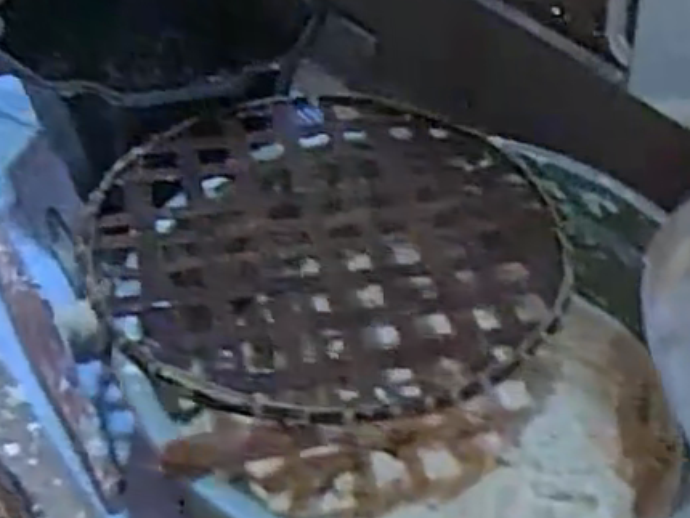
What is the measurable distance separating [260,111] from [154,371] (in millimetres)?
302

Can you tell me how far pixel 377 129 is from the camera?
0.85 m

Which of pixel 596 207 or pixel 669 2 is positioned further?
pixel 669 2

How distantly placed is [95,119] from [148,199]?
11.5 cm

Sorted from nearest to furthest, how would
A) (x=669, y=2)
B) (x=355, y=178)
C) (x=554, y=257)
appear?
(x=554, y=257) < (x=355, y=178) < (x=669, y=2)

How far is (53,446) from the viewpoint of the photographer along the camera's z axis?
0.80 meters

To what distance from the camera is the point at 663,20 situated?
953 millimetres

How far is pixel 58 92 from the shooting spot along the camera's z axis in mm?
829

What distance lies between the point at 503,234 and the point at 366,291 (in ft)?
0.38

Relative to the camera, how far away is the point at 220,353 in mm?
646

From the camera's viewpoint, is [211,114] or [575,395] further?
[211,114]

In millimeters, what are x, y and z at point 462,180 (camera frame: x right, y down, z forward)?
(90, -60, 803)

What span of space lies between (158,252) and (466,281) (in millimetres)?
212

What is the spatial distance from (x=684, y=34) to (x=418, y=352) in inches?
18.73

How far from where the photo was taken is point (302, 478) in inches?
26.99

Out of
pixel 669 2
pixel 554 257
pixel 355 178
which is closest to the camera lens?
pixel 554 257

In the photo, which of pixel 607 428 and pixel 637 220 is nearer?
pixel 607 428

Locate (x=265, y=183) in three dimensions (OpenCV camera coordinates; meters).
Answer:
(-0.060, -0.057, 0.791)

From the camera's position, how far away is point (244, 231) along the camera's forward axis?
743 millimetres

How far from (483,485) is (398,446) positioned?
62 millimetres

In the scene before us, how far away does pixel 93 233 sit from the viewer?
0.73 meters

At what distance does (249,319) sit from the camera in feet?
2.21

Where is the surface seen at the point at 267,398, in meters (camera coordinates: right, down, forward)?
(-0.045, 0.081, 0.605)
